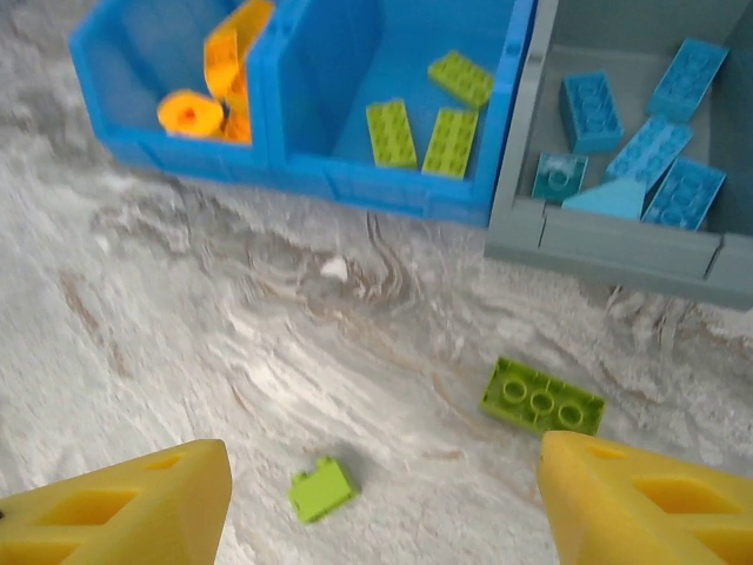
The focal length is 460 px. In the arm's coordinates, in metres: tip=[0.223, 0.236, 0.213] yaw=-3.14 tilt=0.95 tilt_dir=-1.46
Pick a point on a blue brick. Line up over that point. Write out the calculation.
Blue brick: pixel (684, 87)
Going straight down, the gripper lands at: (434, 506)
Error right in the picture ~ 0.206 m
Error up in the picture ~ 0.274 m
Picture right, in the arm's axes = (cos(yaw), sin(yaw)) = (cos(-3.14), sin(-3.14)) = (-1.000, -0.002)
Picture up, in the arm's axes = (-sin(yaw), cos(yaw)) = (0.002, -1.000)
Move = error right * picture right + error up * picture up = 0.206 * (-1.000, -0.002) + 0.274 * (0.002, -1.000) = (-0.205, -0.274) m
Target = tip + move = (0.223, 0.236) + (-0.205, -0.274) = (0.018, -0.038) m
Length of the move = sqrt((-0.205)**2 + (-0.274)**2) = 0.342 m
Lined up to begin with (within 0.02 m)? 0.342 >= 0.02, so no
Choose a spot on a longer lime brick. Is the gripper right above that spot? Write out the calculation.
Longer lime brick: pixel (524, 397)
Going straight down, the gripper lands at: (434, 506)
Error right in the picture ~ 0.055 m
Error up in the picture ~ 0.054 m
Picture right, in the arm's axes = (cos(yaw), sin(yaw)) = (cos(-3.14), sin(-3.14)) = (-1.000, -0.002)
Picture up, in the arm's axes = (-sin(yaw), cos(yaw)) = (0.002, -1.000)
Move = error right * picture right + error up * picture up = 0.055 * (-1.000, -0.002) + 0.054 * (0.002, -1.000) = (-0.055, -0.054) m
Target = tip + move = (0.223, 0.236) + (-0.055, -0.054) = (0.168, 0.182) m
Length of the move = sqrt((-0.055)**2 + (-0.054)**2) = 0.077 m
Lined up (within 0.02 m)? 0.077 >= 0.02, so no
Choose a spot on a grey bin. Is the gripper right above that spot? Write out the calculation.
Grey bin: pixel (624, 38)
Going straight down, the gripper lands at: (434, 506)
Error right in the picture ~ 0.183 m
Error up in the picture ~ 0.344 m
Picture right, in the arm's axes = (cos(yaw), sin(yaw)) = (cos(-3.14), sin(-3.14)) = (-1.000, -0.002)
Picture up, in the arm's axes = (-sin(yaw), cos(yaw)) = (0.002, -1.000)
Move = error right * picture right + error up * picture up = 0.183 * (-1.000, -0.002) + 0.344 * (0.002, -1.000) = (-0.182, -0.344) m
Target = tip + move = (0.223, 0.236) + (-0.182, -0.344) = (0.041, -0.108) m
Length of the move = sqrt((-0.182)**2 + (-0.344)**2) = 0.389 m
Lined up (within 0.02 m)? 0.389 >= 0.02, so no
